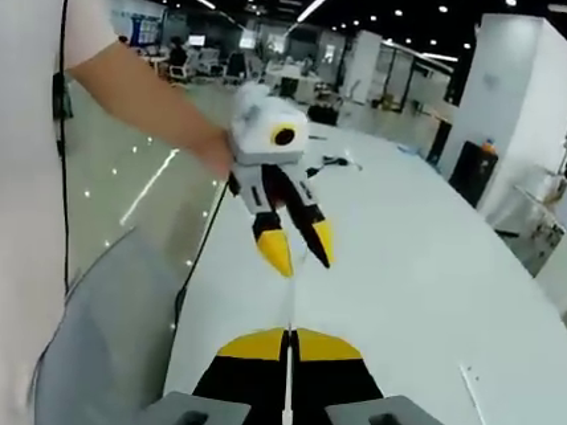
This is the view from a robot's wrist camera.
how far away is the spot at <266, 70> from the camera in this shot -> 5.26 m
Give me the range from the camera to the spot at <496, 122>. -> 2.21 m
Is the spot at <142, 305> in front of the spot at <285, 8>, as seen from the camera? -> yep
